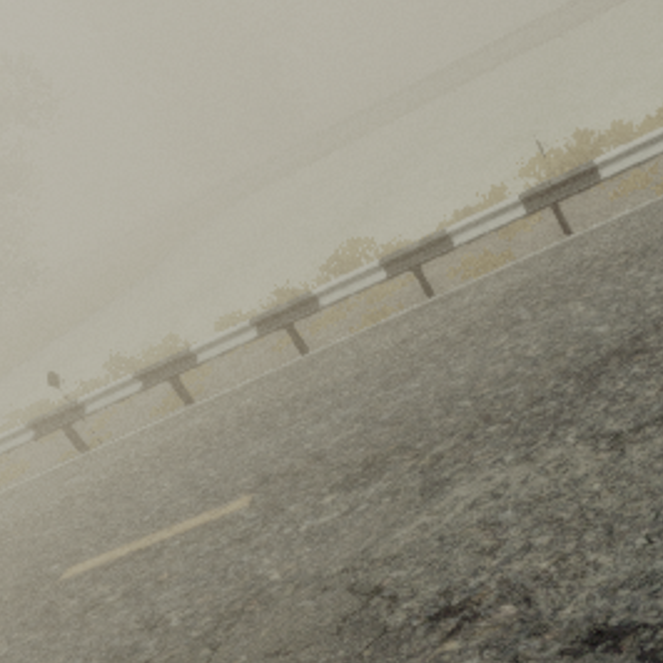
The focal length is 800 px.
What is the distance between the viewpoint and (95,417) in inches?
604

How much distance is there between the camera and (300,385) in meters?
9.95

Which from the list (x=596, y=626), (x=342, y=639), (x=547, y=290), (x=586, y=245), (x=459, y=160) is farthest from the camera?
(x=459, y=160)

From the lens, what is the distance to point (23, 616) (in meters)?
8.31

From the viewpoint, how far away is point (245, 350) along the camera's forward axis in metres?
13.8

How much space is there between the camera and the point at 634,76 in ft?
65.6

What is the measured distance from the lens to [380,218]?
826 inches

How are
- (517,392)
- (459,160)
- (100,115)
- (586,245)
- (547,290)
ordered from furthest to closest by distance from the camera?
(100,115) → (459,160) → (586,245) → (547,290) → (517,392)

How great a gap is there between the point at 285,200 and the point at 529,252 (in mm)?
25015

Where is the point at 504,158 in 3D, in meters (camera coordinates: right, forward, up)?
(4.43, 19.40, 4.41)

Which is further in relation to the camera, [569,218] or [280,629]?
[569,218]

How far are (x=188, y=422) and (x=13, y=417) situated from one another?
8.47m

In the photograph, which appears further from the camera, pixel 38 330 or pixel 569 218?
pixel 38 330

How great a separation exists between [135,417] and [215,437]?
4285 millimetres

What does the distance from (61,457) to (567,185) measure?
8.89 meters

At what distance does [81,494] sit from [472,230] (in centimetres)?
586

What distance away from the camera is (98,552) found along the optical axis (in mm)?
8672

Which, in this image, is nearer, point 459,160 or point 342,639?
point 342,639

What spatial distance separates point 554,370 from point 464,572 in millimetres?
2130
